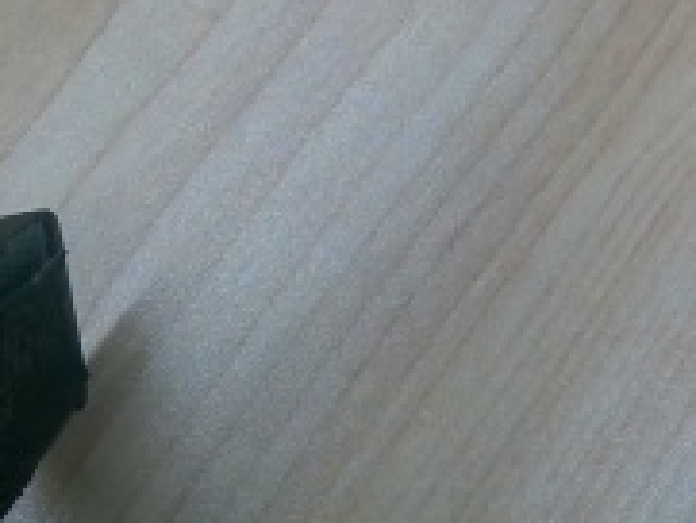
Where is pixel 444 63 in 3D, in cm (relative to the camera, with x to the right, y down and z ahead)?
(1.3, -2.7, 11.2)

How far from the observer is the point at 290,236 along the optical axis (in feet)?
0.341

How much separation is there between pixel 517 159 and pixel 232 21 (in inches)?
1.73

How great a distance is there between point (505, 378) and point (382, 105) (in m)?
0.040

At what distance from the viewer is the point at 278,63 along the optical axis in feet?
0.373

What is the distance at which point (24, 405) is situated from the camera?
7.8 cm

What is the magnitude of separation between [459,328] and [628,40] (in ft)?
0.156

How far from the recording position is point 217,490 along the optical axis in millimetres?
93

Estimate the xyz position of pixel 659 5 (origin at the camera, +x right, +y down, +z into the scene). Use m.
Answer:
(0.044, -0.036, 0.113)

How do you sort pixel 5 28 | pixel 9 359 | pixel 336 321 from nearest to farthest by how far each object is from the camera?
pixel 9 359 → pixel 336 321 → pixel 5 28

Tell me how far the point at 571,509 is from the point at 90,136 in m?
0.075

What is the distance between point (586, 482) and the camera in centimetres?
9.0

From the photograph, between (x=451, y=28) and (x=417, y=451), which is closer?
(x=417, y=451)

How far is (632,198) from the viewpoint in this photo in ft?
0.334

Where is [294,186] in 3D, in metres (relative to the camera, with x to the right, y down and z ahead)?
(-0.006, -0.009, 0.106)

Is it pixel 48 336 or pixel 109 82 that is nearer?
pixel 48 336

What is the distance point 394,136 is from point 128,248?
0.036 m

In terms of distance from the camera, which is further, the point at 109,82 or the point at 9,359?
the point at 109,82

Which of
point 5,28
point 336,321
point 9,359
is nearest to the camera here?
point 9,359

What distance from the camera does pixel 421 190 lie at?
105mm

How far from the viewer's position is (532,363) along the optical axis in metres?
0.095

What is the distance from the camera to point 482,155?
4.17 inches

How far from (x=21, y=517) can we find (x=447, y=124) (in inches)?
2.67
